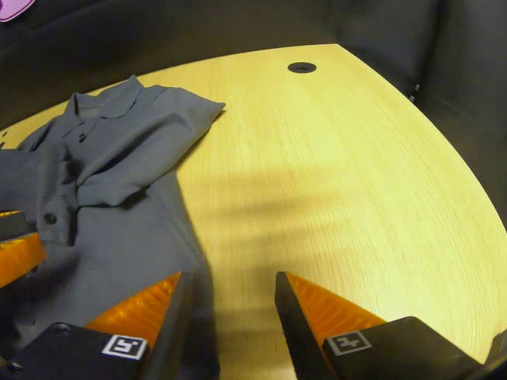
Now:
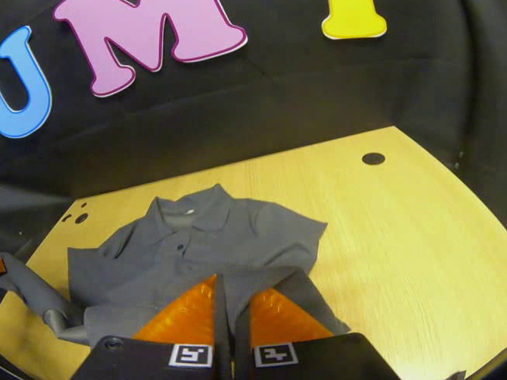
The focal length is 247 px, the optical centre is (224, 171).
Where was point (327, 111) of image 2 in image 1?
[249, 17]
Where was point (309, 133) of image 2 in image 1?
[228, 42]
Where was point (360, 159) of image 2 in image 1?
[286, 67]
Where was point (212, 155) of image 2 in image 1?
[119, 69]
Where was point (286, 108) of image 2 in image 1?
[197, 13]
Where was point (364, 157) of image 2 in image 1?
[291, 66]
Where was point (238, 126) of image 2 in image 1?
[143, 35]
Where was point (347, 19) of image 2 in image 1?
out of view
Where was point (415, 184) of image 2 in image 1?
[346, 98]
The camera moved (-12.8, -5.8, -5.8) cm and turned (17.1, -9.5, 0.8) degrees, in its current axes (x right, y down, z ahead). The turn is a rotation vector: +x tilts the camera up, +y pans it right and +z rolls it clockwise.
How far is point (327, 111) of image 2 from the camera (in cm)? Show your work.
Match in image 1: (249, 17)
Lens distortion: too large to triangulate
Estimated depth: about 55.2 cm
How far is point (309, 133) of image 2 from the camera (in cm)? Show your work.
Match in image 1: (228, 42)
Lens distortion: too large to triangulate
Estimated depth: about 60.2 cm
